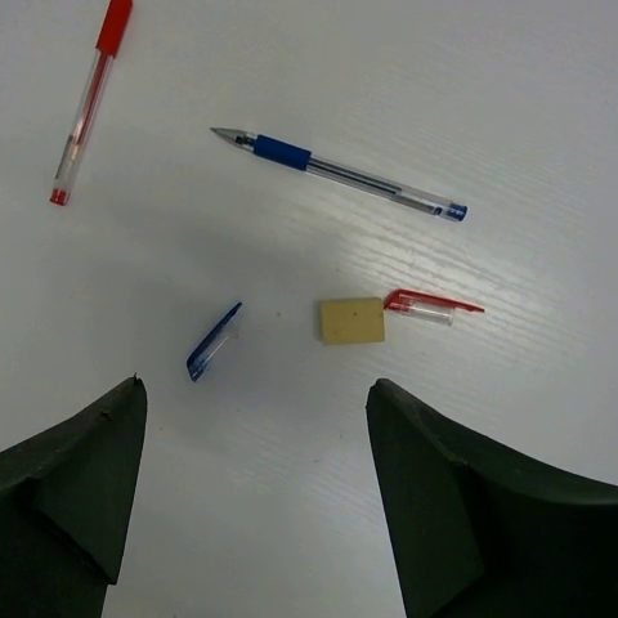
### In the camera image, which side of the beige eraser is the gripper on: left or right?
left

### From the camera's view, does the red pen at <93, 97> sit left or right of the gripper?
left

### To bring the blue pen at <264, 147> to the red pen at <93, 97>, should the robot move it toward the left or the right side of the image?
left

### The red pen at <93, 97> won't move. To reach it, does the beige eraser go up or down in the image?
up

